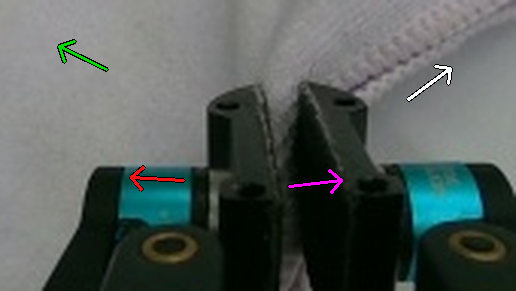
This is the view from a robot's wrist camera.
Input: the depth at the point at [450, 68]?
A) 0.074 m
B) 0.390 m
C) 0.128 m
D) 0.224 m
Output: C
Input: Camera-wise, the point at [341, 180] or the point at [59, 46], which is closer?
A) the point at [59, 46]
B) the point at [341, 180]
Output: B
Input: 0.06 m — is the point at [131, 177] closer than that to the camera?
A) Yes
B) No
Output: B
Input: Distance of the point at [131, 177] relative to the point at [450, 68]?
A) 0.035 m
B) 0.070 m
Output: B
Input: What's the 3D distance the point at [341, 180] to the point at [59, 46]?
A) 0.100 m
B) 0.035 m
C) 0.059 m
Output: A
